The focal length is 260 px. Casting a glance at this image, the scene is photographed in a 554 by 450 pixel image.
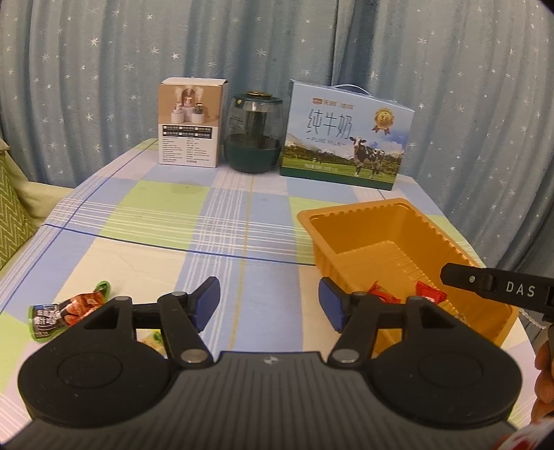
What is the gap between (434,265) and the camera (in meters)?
0.326

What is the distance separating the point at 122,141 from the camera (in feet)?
2.455

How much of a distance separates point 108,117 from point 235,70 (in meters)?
0.455

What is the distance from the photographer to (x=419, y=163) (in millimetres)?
741

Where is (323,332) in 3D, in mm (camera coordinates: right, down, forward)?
(57, 122, 256)

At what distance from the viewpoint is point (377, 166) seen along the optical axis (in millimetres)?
543

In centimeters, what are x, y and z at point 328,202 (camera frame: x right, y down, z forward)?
(11.1, -3.3, 49.0)

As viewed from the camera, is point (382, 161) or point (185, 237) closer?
point (185, 237)

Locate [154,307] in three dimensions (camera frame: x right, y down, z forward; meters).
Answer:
(-0.044, 0.033, 0.087)

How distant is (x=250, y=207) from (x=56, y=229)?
0.339m

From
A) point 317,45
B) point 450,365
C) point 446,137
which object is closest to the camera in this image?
point 450,365

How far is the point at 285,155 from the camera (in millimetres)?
533

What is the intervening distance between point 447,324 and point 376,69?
697 millimetres

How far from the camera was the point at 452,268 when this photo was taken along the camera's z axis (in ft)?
0.571

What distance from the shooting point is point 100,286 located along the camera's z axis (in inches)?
9.32

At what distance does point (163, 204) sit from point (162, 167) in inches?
6.04

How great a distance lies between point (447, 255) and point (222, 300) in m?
0.315

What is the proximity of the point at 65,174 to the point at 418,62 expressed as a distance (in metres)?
1.336

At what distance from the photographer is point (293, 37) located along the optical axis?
52.7 centimetres

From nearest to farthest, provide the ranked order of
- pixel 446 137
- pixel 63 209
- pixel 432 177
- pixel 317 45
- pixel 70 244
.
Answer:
pixel 70 244, pixel 63 209, pixel 317 45, pixel 446 137, pixel 432 177

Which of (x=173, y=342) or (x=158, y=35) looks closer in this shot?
(x=173, y=342)

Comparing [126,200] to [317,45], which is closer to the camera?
[126,200]

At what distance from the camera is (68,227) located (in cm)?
32.1
